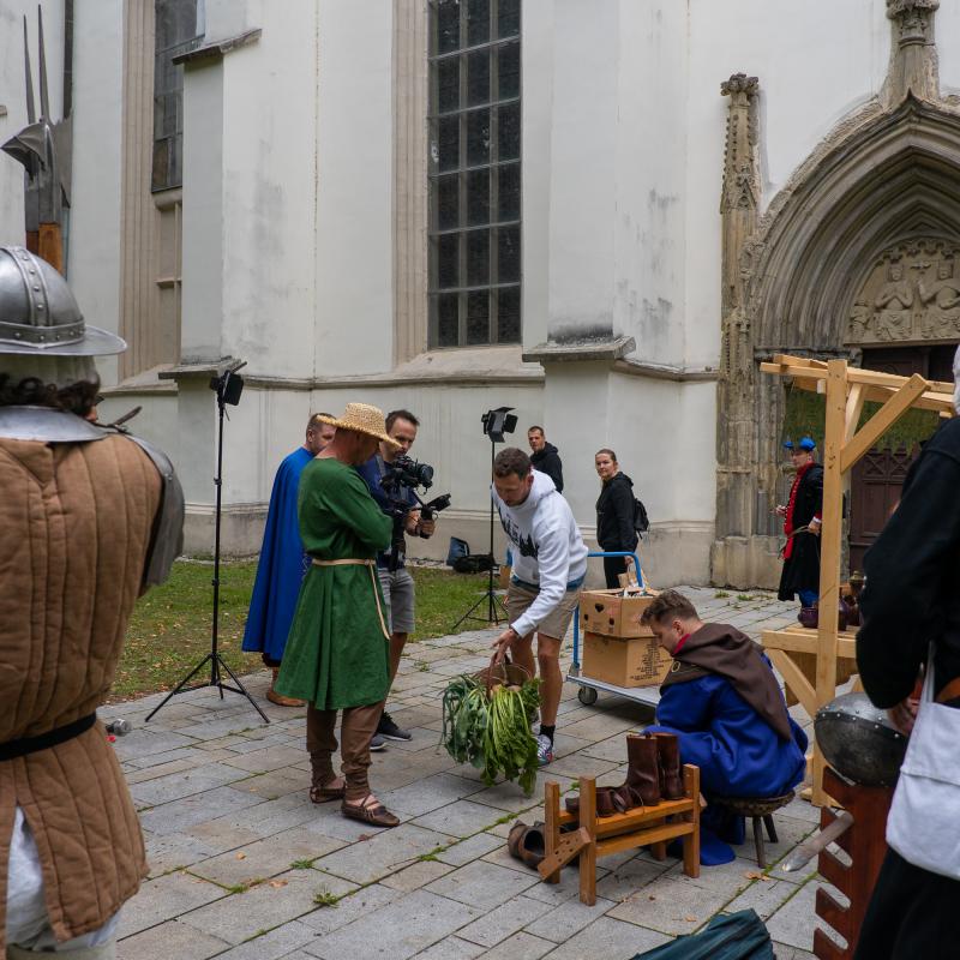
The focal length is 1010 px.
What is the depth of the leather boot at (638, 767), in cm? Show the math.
Opposite edges: (634, 734), (639, 806)
True size ≈ 28.4 cm
Size in pixels = √((639 − 634)² + (806 − 734)²) = 72 px
Distance from the camera = focal length × true size / size in pixels = 1010 × 28.4 / 72 = 398.4 cm
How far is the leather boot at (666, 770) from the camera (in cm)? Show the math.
Opposite edges: (661, 731), (676, 799)
True size ≈ 27.3 cm
Size in pixels = √((676 − 661)² + (799 − 731)²) = 70 px
Distance from the camera = focal length × true size / size in pixels = 1010 × 27.3 / 70 = 393.9 cm
